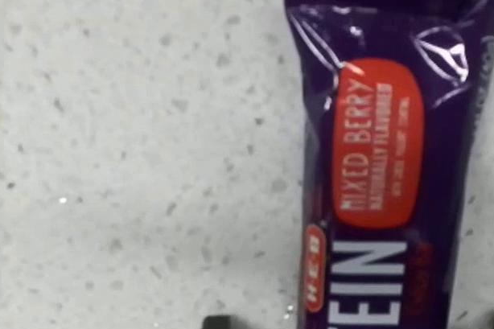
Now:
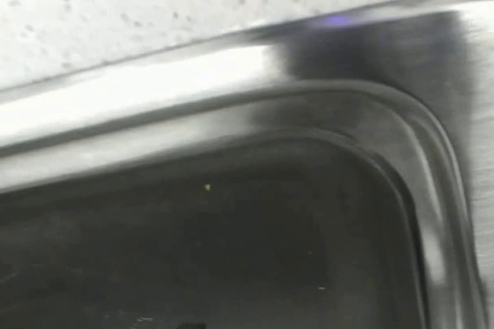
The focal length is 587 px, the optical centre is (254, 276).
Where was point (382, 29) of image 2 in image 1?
out of view
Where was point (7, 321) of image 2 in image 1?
out of view
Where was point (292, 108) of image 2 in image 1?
out of view
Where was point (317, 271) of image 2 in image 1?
out of view
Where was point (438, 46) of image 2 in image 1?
out of view
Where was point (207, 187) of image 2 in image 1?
out of view
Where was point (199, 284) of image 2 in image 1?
out of view
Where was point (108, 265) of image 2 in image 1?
out of view
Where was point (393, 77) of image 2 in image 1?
out of view
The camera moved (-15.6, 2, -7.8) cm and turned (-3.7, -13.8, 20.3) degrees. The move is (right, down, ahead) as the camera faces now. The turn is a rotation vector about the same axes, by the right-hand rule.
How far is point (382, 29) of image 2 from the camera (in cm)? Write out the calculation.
Match in image 1: out of view, so can't triangulate
Depth by eye: about 20.9 cm
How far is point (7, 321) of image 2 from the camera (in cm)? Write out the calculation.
Match in image 1: out of view, so can't triangulate
Depth by eye: about 44.1 cm
